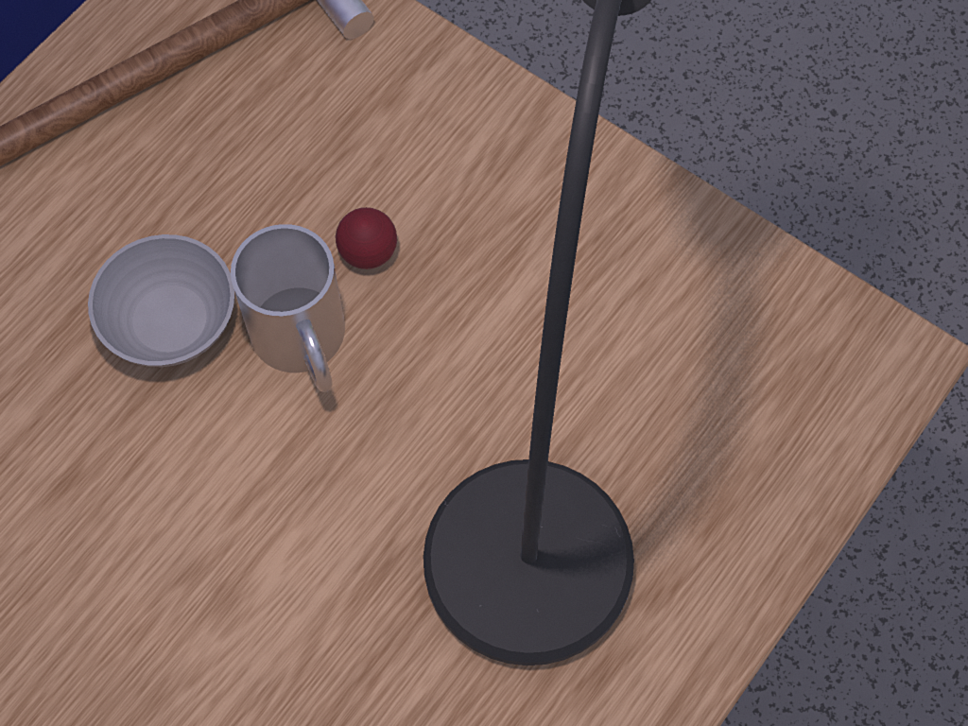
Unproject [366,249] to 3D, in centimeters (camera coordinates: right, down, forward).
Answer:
(-8.0, -7.7, 107.2)

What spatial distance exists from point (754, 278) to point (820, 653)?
66.2cm

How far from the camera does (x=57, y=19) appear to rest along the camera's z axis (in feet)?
4.736

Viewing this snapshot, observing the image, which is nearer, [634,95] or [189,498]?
[189,498]

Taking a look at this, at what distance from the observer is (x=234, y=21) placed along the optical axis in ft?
3.818

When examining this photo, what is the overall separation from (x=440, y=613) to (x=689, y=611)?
0.159 metres

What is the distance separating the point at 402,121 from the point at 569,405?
9.99 inches

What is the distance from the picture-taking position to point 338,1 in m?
1.168

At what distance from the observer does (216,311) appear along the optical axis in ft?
3.549

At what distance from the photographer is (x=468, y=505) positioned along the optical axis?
101.6 centimetres

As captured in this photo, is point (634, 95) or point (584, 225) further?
point (634, 95)

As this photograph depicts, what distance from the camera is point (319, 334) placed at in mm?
1034

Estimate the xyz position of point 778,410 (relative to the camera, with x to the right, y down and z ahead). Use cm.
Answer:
(19.8, 3.2, 106.2)

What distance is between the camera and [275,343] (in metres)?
1.033

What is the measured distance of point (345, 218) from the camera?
3.546ft

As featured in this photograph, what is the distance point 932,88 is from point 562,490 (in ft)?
3.631

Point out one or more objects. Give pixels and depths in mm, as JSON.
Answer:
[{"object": "mug", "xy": [289, 284], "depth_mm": 1089}, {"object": "ball", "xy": [366, 238], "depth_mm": 1070}]

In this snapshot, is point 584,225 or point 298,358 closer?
point 298,358
